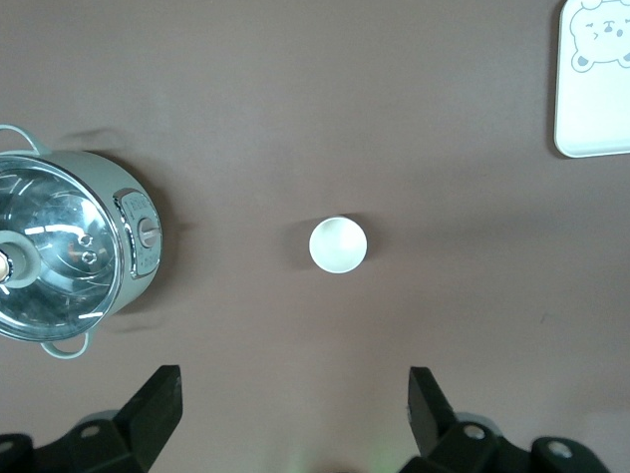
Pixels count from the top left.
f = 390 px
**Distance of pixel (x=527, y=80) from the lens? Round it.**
54 cm

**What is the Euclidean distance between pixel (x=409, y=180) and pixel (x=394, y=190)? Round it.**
3 cm

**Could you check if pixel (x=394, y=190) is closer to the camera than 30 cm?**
no

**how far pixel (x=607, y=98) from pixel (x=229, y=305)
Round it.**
64 cm

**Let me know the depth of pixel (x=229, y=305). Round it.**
63 cm

